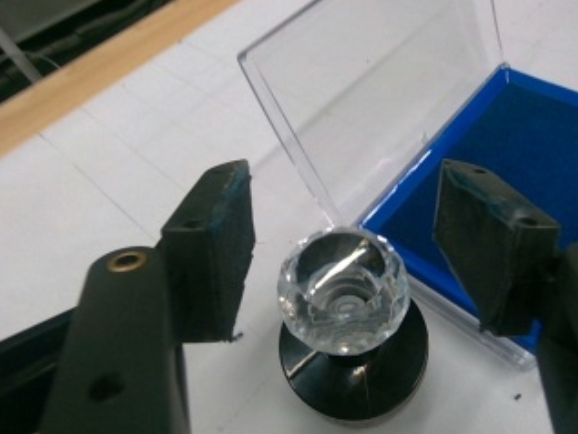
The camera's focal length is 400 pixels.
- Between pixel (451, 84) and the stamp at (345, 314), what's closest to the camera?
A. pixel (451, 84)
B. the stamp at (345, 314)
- B. the stamp at (345, 314)
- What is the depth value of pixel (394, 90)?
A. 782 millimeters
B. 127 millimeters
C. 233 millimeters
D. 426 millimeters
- C. 233 millimeters
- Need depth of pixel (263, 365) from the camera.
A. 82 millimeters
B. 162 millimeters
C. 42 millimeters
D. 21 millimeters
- B. 162 millimeters
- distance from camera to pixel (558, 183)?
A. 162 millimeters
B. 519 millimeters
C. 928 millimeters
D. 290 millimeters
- A. 162 millimeters
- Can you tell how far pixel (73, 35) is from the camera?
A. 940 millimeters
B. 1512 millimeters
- B. 1512 millimeters
